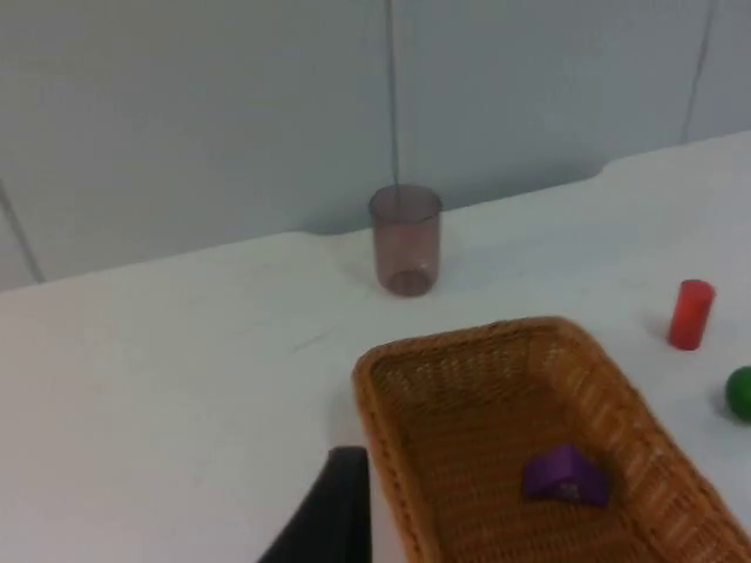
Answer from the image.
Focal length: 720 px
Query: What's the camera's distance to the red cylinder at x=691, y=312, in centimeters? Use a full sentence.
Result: The red cylinder at x=691, y=312 sits 63.5 cm from the camera.
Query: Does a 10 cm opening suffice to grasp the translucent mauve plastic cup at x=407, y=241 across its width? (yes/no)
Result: yes
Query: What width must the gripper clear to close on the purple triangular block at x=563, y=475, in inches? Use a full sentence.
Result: The width of the purple triangular block at x=563, y=475 is 1.6 in.
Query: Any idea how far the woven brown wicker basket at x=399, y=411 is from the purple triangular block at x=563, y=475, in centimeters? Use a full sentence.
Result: As the crow flies, the woven brown wicker basket at x=399, y=411 to the purple triangular block at x=563, y=475 is 14.1 cm.
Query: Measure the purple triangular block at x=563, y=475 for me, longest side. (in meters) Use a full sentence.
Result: The physical length of the purple triangular block at x=563, y=475 comes to roughly 0.059 m.
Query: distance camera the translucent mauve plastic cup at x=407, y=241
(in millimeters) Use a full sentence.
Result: In camera coordinates, the translucent mauve plastic cup at x=407, y=241 has a depth of 688 mm.
